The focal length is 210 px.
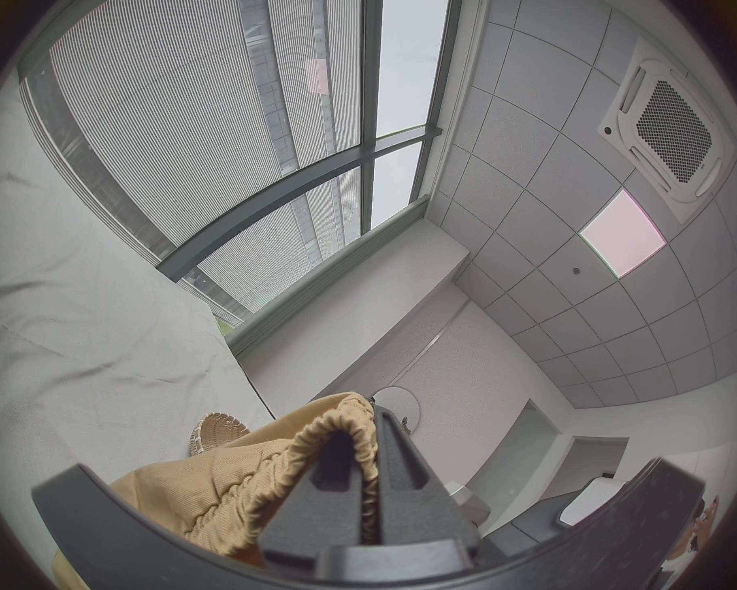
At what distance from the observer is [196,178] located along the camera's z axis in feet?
2.649

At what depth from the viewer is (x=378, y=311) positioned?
2147mm

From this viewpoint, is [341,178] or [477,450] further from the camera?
[477,450]

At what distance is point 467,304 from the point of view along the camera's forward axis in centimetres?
301.1

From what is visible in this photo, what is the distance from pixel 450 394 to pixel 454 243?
1.962m

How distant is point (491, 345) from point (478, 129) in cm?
269.8

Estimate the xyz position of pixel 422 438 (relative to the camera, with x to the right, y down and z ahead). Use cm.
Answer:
(69.1, 178.6, 225.6)

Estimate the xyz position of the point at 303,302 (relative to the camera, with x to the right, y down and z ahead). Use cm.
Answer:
(-63.4, 7.2, 200.5)

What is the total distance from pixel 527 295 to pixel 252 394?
2.843 m

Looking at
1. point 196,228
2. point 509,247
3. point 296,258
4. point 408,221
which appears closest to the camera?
point 196,228

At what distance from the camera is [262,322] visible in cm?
171.7

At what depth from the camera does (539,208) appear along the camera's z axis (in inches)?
58.35

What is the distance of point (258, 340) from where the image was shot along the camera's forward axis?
183.7 centimetres

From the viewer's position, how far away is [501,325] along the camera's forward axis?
2829 mm

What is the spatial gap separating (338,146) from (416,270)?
1.521 metres

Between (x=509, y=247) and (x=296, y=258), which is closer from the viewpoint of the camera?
(x=296, y=258)

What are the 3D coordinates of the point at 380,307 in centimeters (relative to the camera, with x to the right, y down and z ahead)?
(12.9, 13.2, 216.5)

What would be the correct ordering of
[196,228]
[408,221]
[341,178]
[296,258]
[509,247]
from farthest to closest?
[408,221] > [509,247] > [296,258] > [341,178] > [196,228]

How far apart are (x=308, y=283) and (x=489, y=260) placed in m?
2.100

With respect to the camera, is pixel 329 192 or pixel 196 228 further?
pixel 329 192

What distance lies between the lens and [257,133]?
0.882 m

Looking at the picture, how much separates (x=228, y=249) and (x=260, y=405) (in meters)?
0.965

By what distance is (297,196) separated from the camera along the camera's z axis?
124.5 centimetres
